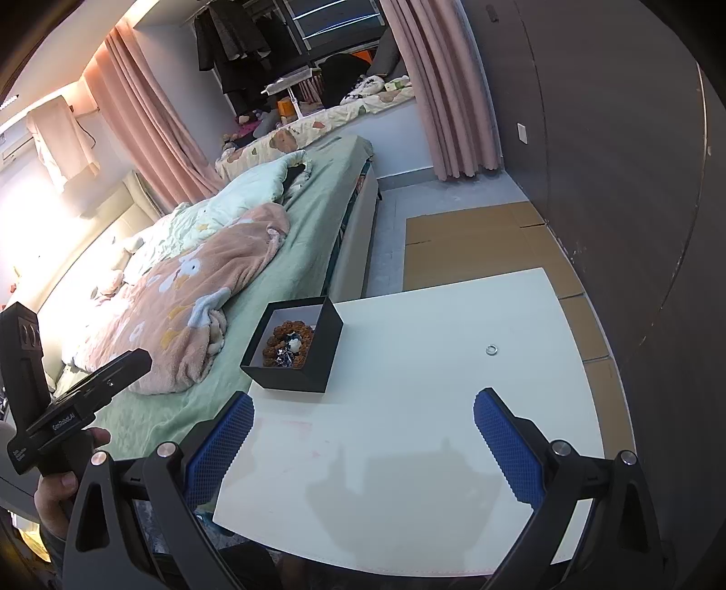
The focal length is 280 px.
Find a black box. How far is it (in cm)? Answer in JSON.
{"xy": [298, 381], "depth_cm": 33.9}
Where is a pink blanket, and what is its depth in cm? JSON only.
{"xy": [170, 314], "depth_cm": 49.7}
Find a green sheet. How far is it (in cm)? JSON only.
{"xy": [139, 423], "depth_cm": 43.6}
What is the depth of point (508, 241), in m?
1.068
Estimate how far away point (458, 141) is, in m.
1.332
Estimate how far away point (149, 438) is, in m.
0.396
